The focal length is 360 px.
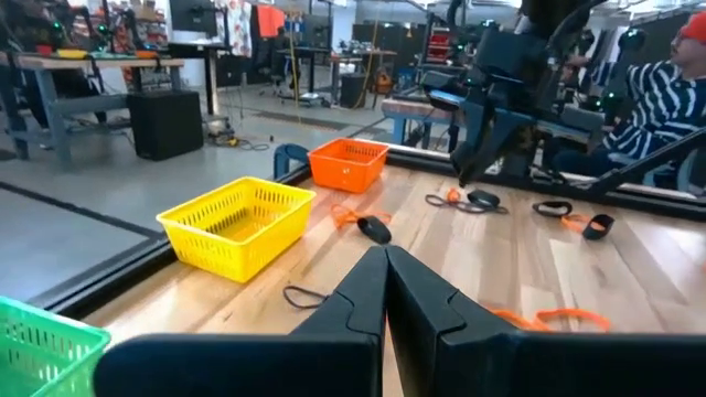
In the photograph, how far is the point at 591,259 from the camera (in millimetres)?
468

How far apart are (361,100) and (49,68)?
11.872ft

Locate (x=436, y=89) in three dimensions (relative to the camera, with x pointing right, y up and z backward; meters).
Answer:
(0.089, 0.122, -0.391)

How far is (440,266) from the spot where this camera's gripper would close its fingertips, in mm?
336

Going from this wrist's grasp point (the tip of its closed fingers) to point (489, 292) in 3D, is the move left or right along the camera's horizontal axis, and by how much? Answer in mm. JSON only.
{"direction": "right", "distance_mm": 135}

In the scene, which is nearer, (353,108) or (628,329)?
(628,329)

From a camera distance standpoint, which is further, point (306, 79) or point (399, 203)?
point (306, 79)

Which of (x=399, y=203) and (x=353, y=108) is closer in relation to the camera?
(x=399, y=203)

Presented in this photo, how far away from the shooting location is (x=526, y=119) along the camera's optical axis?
33.5cm

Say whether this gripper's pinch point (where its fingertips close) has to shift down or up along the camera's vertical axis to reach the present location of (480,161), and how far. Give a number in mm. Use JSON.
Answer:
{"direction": "up", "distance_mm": 59}

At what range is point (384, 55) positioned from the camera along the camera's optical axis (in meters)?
5.005

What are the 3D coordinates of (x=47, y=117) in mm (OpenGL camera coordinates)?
(-2404, 657, -2765)

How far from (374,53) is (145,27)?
275.3cm

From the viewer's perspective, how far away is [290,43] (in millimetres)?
4667

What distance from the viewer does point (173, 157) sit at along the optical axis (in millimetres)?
3379

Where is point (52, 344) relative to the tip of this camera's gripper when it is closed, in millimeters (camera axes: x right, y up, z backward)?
(-209, -75, -122)

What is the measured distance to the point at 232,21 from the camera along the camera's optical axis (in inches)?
169.53

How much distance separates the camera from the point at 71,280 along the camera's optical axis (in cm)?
163.5

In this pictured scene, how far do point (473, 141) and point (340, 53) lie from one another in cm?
510.5

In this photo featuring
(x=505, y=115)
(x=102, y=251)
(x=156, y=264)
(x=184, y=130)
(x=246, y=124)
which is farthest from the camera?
(x=246, y=124)

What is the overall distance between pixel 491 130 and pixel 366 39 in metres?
5.090

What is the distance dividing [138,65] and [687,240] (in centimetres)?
366.1

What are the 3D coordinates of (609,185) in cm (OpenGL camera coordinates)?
(46.7, 2.9, -65.1)

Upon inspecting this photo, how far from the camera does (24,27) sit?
2714 mm

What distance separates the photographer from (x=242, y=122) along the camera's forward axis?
186.60 inches

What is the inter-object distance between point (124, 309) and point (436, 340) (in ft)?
1.150

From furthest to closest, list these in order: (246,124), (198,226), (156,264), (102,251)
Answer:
1. (246,124)
2. (102,251)
3. (198,226)
4. (156,264)
